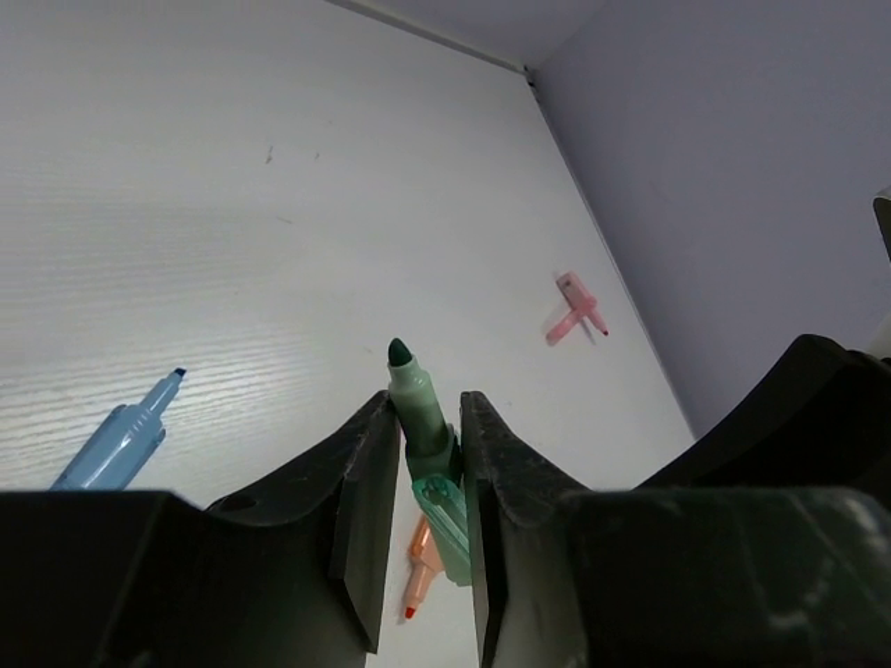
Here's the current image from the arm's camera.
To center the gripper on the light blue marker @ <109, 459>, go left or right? left
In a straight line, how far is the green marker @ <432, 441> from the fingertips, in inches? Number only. 0.7
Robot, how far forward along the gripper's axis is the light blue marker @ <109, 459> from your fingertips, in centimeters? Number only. 3.0
